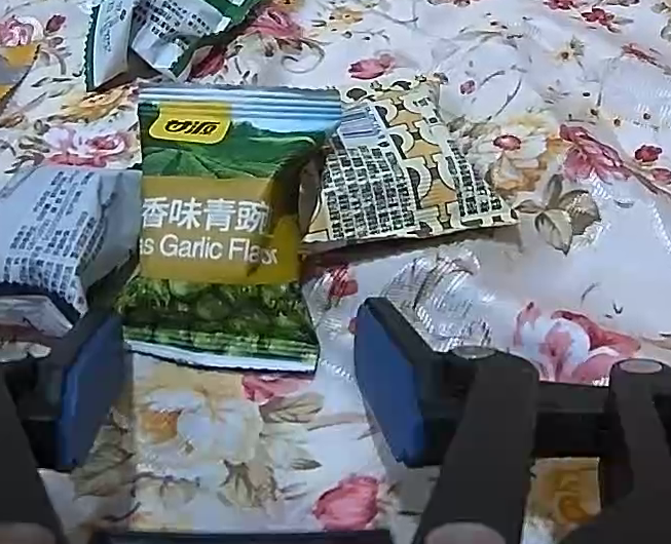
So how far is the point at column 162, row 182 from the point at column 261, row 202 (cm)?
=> 2.5 centimeters
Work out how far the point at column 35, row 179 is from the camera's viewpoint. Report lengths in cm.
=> 18.4 centimeters
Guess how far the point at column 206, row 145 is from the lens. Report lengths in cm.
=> 17.8 centimeters
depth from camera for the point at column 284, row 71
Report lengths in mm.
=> 247 millimeters
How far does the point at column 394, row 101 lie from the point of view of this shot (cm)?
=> 19.9 centimeters
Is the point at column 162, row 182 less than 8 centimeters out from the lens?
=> no
